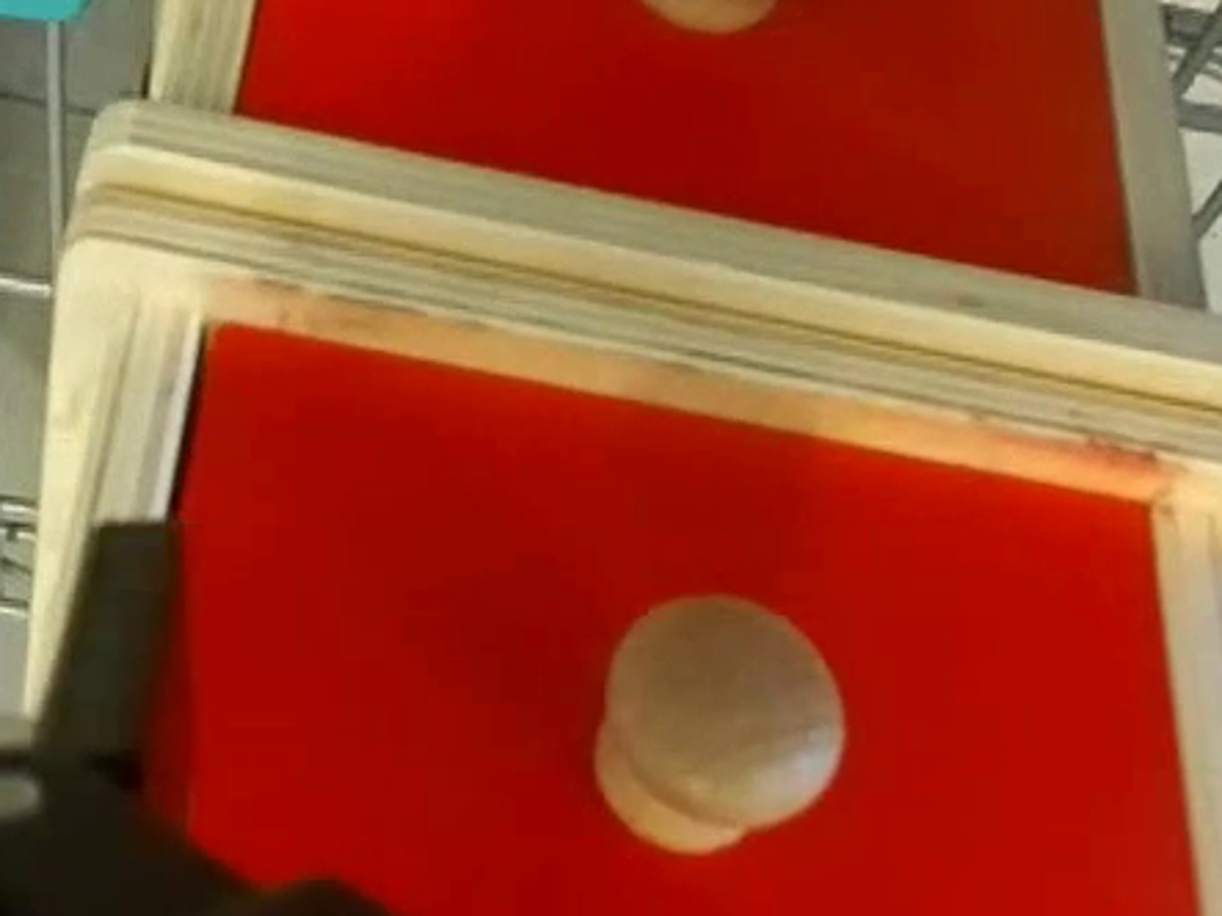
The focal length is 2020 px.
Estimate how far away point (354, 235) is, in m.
0.232
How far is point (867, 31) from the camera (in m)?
0.267
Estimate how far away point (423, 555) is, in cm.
21.8
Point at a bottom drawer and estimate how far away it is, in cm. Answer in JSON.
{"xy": [660, 103], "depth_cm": 25.4}
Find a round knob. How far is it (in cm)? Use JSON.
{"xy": [724, 713], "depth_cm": 19.5}
